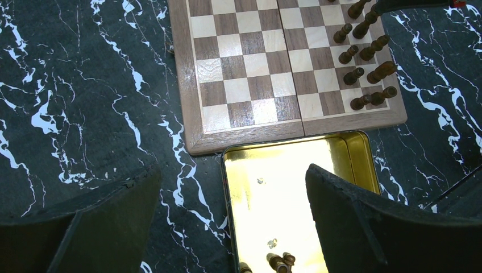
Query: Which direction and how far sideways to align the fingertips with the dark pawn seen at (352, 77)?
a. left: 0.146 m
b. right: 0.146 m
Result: b
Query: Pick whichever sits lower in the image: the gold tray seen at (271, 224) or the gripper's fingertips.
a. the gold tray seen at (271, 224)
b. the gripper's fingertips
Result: a
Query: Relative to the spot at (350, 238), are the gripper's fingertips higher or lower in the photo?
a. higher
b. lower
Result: a
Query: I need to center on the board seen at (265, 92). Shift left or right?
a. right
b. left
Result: a
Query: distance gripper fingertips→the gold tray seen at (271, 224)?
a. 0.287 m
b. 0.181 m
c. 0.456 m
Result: b
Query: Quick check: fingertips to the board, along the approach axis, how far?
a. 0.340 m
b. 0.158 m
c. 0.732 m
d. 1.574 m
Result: b
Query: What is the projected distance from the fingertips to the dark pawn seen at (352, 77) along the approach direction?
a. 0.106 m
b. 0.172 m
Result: b
